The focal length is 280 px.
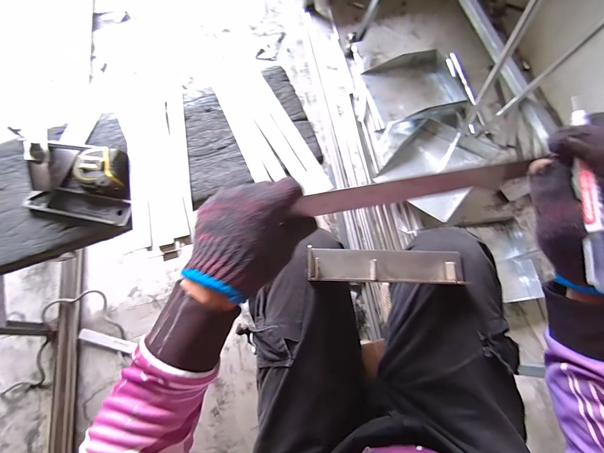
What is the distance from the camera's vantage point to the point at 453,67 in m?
1.065

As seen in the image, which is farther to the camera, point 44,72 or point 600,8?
point 44,72

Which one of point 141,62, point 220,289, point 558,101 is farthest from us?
point 141,62

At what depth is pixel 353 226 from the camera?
0.886 meters

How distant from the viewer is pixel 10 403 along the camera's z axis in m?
0.733

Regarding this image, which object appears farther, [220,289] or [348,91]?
[348,91]

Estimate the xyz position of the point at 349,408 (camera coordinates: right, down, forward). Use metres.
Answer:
(0.061, 0.232, 0.357)

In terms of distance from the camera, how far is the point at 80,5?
44.95 inches

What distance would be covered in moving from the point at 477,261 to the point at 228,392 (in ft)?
2.303

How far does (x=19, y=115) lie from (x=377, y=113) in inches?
49.27

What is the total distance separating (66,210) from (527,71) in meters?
1.543

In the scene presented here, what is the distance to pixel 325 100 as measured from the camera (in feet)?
3.360

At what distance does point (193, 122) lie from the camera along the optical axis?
53.9 centimetres

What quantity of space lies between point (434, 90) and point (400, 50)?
0.224m

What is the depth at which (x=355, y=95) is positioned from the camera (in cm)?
103.6

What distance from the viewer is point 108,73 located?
1.057 metres

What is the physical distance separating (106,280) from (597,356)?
1.019m

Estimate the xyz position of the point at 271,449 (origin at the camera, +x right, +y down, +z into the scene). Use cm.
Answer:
(-3.8, 28.4, 35.6)

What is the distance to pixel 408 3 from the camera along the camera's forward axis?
3.999 feet

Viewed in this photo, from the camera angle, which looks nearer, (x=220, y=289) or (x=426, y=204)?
(x=220, y=289)

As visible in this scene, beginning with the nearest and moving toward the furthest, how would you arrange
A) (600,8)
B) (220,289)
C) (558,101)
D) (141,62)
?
(220,289), (600,8), (558,101), (141,62)

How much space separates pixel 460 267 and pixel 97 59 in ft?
4.605

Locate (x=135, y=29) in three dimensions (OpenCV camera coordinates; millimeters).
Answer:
(-673, -799, 1132)
